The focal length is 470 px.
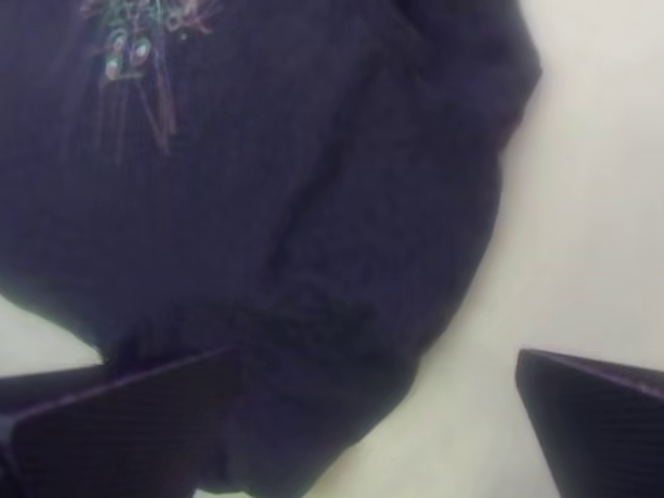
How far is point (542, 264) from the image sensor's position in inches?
8.67

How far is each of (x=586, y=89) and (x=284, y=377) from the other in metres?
0.232

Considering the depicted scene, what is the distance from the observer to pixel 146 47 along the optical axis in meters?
0.290

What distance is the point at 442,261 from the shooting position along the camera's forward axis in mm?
233

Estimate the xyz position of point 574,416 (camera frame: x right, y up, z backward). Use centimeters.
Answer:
(4.6, -3.3, -7.8)

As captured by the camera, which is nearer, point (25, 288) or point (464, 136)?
point (464, 136)

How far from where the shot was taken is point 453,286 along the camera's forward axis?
0.232 m

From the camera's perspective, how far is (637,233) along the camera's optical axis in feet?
0.653

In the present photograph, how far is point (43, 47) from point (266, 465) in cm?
39.1

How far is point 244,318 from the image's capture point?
28.1 centimetres

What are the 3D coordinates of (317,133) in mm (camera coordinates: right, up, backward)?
(-8, 63, -253)

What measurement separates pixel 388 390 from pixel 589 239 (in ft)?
0.444

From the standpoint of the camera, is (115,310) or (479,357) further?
(115,310)

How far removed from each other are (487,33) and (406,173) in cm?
8.5

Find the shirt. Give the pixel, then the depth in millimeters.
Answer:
(273, 228), 268 millimeters

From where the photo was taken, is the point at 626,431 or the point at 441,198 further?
the point at 441,198

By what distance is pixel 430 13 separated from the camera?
22.0 cm

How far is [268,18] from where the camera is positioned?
0.254 metres
